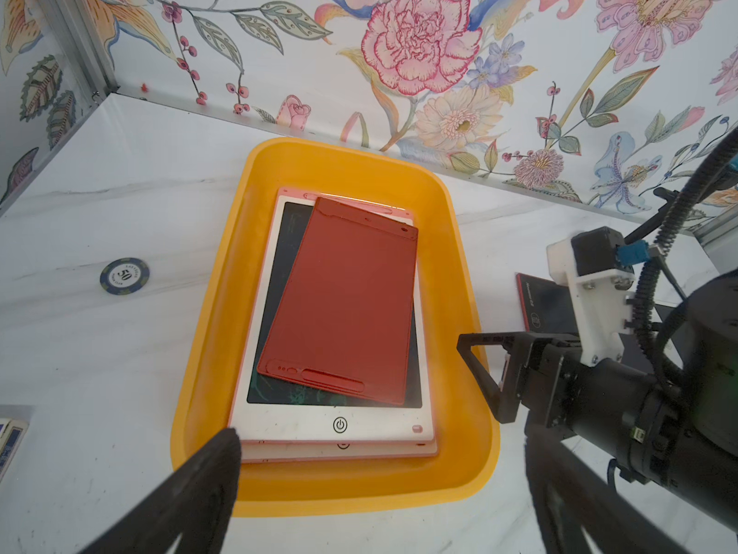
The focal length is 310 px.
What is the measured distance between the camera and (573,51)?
0.410 meters

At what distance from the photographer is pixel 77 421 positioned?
259 mm

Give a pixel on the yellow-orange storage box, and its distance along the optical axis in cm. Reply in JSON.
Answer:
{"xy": [215, 335], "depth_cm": 25.1}

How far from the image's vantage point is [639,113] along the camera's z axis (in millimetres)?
471

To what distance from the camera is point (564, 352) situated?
0.200m

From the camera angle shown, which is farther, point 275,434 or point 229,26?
point 229,26

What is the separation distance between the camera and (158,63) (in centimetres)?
46.1

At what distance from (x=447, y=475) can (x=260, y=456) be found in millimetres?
154

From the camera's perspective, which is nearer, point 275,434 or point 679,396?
point 679,396

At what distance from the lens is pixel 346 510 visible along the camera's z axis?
0.212 m

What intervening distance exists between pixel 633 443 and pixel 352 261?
0.279m

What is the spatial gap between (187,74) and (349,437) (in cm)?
52.3

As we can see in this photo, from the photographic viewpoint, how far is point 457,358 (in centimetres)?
30.9

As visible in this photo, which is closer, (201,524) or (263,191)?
(201,524)

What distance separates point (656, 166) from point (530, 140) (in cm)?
26.1

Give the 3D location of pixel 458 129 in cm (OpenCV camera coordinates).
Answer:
(15.1, -23.3, 51.1)

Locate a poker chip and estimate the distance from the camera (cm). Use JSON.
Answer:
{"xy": [125, 275], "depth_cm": 32.2}

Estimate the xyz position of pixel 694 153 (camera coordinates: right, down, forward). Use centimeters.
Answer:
(58.8, -20.8, 52.2)

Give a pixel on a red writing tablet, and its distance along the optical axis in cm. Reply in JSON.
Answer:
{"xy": [344, 303], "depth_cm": 33.7}

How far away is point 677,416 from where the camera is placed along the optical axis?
15.4 centimetres
